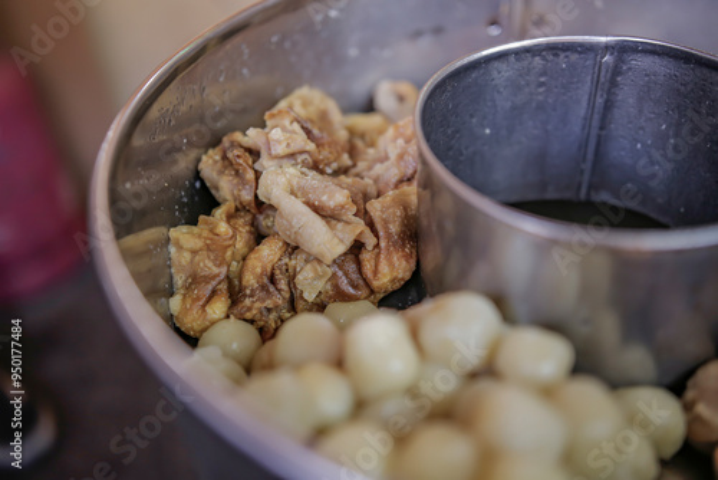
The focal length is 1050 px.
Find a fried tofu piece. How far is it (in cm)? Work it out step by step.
Position in the image: (313, 211)
Edge pixels: (263, 174), (369, 249)
Size in the image = sqrt((369 - 263)^2 + (249 - 174)^2) = 130 px
Actual size: about 4.5 cm
Depth = focal length * actual size / size in the image = 1050 * 4.5 / 130 = 36.3 cm
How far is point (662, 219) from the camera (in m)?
0.402
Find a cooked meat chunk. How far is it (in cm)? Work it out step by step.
Position in the image: (200, 273)
Edge pixels: (194, 335), (206, 217)
Size in the image = sqrt((206 - 194)^2 + (335 - 217)^2) = 119 px
Actual size: about 4.0 cm
Depth = focal length * actual size / size in the image = 1050 * 4.0 / 119 = 35.3 cm
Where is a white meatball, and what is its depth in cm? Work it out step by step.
Position in the image: (457, 329)
Edge pixels: (409, 321), (499, 337)
Size in the image = sqrt((499 - 409)^2 + (337 - 321)^2) = 91 px
Actual size: about 2.5 cm
Depth = focal length * actual size / size in the image = 1050 * 2.5 / 91 = 28.8 cm
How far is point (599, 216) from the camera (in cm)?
42.2
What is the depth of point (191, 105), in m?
0.384
